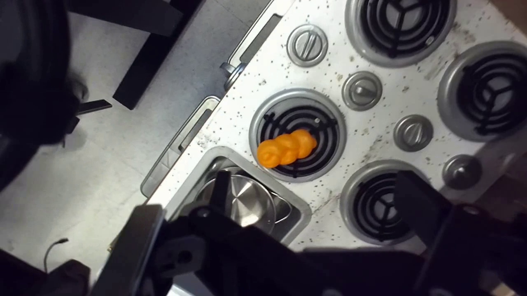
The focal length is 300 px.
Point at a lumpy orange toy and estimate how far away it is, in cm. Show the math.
Position in the image: (284, 149)
Opposite edges: (258, 159), (314, 138)
Apparent size = √((314 - 258)² + (159 - 138)²) = 60 px
Physical size ≈ 8.0 cm
Depth = focal length · physical size / apparent size = 300 · 8.0 / 60 = 40.0 cm
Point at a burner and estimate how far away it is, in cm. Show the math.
Position in the image: (482, 102)
Opposite edges: (482, 44), (482, 141)
Apparent size = 141 - 44 = 97 px
Physical size ≈ 12.9 cm
Depth = focal length · physical size / apparent size = 300 · 12.9 / 97 = 39.9 cm
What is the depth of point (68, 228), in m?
1.139
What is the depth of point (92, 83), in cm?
98.7
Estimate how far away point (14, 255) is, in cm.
117.0
